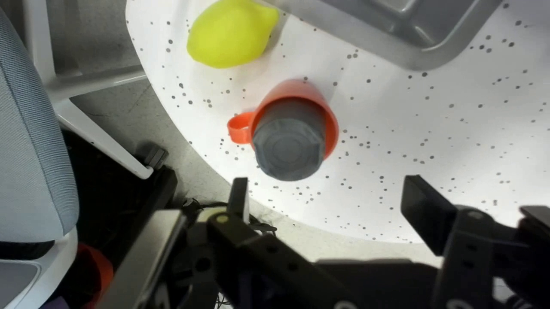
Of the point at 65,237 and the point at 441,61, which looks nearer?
the point at 441,61

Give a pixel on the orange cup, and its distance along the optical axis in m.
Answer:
[296, 90], 0.187 m

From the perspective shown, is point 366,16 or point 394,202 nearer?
point 366,16

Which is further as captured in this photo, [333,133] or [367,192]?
[367,192]

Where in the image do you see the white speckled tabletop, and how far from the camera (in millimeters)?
(382, 141), 243 millimeters

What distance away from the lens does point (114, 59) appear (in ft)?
2.681

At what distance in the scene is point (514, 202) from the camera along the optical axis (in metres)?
0.259

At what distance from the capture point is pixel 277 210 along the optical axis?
0.295m

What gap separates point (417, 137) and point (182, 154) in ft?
2.619

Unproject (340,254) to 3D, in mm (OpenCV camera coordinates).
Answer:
(239, 358, 1136)

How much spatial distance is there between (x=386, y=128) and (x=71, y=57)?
0.883 m

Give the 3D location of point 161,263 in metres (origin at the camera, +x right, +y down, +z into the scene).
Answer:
(-0.033, 0.032, 0.092)

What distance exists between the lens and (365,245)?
1.094 meters

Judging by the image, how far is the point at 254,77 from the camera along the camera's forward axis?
225 millimetres

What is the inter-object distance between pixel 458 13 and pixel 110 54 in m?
0.836

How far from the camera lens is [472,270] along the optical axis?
0.083 m

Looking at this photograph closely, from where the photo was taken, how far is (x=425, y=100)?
0.222m

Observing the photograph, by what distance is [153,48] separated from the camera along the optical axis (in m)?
0.221

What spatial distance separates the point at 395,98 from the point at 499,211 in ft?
0.465
